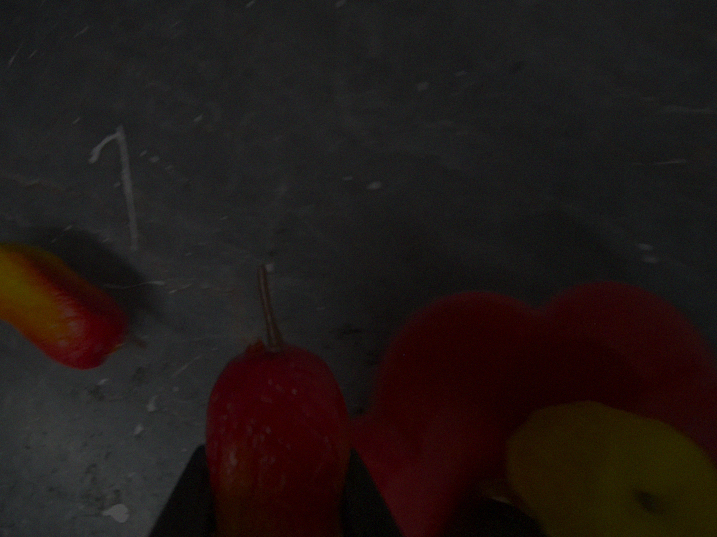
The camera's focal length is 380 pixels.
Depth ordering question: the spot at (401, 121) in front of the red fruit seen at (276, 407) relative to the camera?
No.
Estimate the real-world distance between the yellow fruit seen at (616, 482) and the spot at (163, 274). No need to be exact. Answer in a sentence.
Measured in 3D, the distance from the yellow fruit seen at (616, 482) to the spot at (163, 274) is 221 mm.
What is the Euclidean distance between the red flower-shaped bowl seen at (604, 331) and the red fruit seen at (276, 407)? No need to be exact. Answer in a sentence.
The vector from the red flower-shaped bowl seen at (604, 331) to the red fruit seen at (276, 407) has a length of 192 mm.
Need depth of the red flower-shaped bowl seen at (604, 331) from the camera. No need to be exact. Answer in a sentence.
The camera is separated from the red flower-shaped bowl seen at (604, 331) by 214 mm.
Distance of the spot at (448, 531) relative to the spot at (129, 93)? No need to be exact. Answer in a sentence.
The actual distance between the spot at (129, 93) and the spot at (448, 531) is close to 280 mm.
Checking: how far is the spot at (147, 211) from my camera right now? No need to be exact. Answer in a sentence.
The camera depth at the spot at (147, 211) is 192 mm.
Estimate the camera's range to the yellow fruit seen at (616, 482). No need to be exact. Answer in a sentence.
The z-distance from the camera to the yellow fruit seen at (616, 482) is 180 mm.
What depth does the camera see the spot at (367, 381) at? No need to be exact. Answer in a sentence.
The spot at (367, 381) sits 217 mm from the camera.
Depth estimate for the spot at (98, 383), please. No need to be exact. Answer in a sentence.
The camera is separated from the spot at (98, 383) by 179 mm.
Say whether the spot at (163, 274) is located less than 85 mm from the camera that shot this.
No.
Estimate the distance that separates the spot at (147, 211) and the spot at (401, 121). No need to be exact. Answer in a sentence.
The segment joining the spot at (147, 211) and the spot at (401, 121) has a length of 160 mm.
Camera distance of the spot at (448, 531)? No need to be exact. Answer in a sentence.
The picture puts the spot at (448, 531) at a depth of 207 mm.
